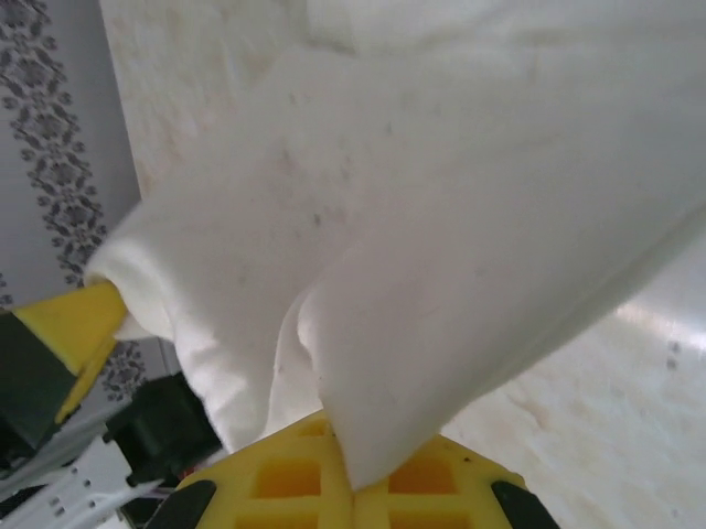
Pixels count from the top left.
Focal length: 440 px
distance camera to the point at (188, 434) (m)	0.40
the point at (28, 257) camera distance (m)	0.56
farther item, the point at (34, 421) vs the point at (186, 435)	point at (186, 435)
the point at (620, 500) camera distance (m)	0.23
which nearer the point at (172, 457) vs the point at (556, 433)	point at (556, 433)
